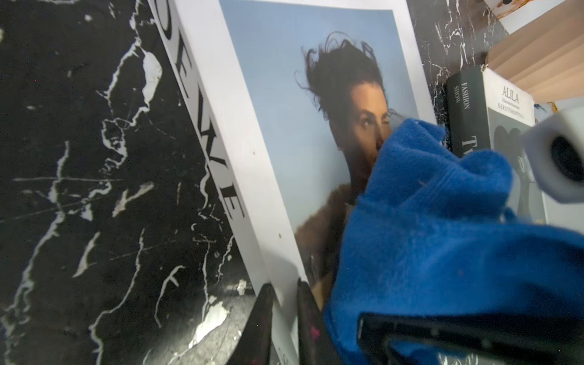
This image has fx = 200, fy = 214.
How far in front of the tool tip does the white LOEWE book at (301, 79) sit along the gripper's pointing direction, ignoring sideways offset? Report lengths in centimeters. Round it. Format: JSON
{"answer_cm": 7}
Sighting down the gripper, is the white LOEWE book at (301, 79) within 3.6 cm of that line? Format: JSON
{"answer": false}
